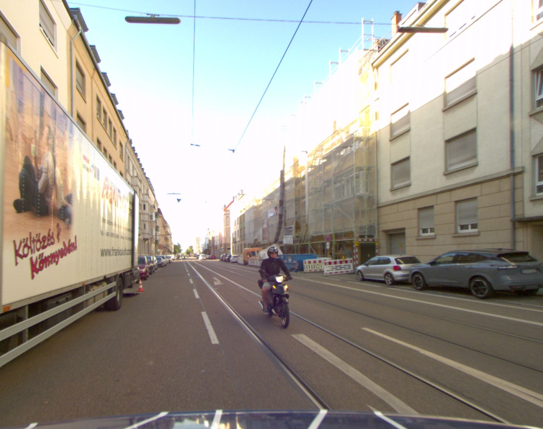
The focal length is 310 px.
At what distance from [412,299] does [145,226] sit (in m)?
45.9

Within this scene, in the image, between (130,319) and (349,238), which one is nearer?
(130,319)

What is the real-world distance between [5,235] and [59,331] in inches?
86.2

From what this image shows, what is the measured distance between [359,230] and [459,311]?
631 inches

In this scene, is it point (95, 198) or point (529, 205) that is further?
point (529, 205)

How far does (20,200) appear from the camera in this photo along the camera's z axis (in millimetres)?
3201

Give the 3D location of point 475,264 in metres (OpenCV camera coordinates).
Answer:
(6.69, 1.77, 11.61)

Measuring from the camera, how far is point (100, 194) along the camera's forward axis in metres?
6.48

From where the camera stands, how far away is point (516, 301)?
37.5ft

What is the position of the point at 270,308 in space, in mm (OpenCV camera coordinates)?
(-69, 2127, 6866)

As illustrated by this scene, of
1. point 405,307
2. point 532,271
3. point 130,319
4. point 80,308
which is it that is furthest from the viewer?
point 532,271

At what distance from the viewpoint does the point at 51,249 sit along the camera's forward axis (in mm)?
4021

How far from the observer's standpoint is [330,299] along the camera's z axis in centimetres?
1129

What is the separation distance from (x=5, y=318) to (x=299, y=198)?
31.2 metres

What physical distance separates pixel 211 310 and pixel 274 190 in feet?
108

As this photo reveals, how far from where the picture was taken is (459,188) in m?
17.2

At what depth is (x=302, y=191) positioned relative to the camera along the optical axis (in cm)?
3377

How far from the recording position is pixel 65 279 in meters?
4.44

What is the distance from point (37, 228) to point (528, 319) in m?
10.8

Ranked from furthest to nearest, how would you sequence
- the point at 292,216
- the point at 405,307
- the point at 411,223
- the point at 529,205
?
1. the point at 292,216
2. the point at 411,223
3. the point at 529,205
4. the point at 405,307

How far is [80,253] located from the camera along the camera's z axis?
17.0ft

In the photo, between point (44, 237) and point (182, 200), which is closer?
point (44, 237)

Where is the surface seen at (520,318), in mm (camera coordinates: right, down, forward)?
(6111, 2684, 8657)
